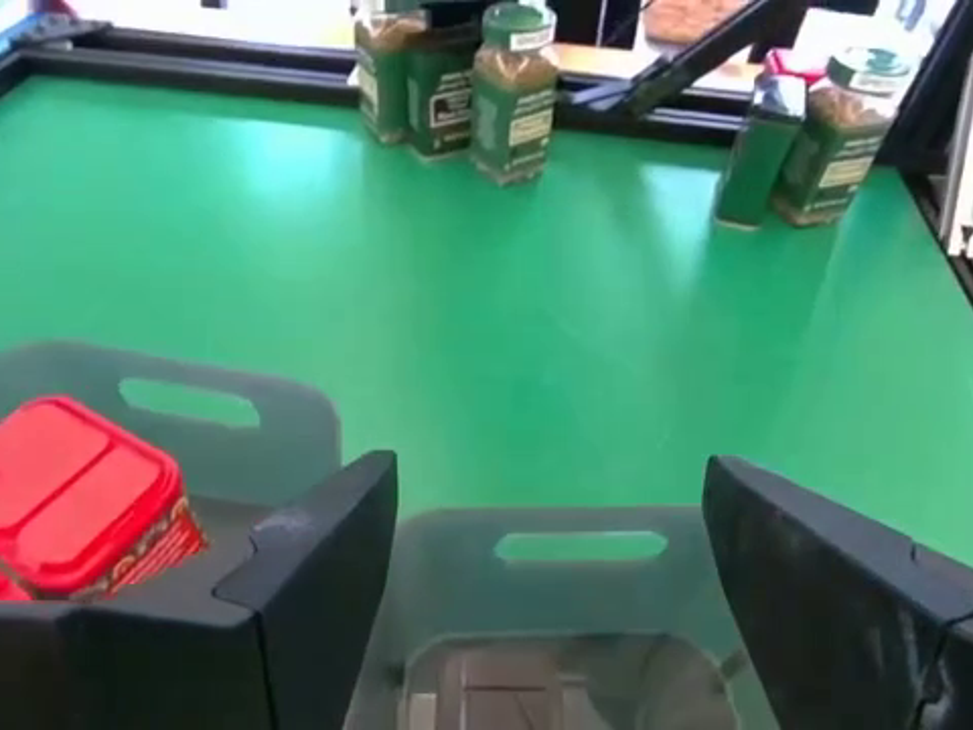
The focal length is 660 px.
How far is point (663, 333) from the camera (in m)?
0.371
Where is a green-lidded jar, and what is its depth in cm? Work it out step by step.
Pixel: (517, 69)
Endpoints: (474, 92), (553, 94)
Size in pixels = √((553 - 474)² + (94 - 92)²) = 79 px
True size ≈ 5.2 cm
Depth = focal length × true size / size in pixels = 660 × 5.2 / 79 = 43.4 cm
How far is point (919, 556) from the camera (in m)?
0.069
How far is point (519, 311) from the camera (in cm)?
38.1
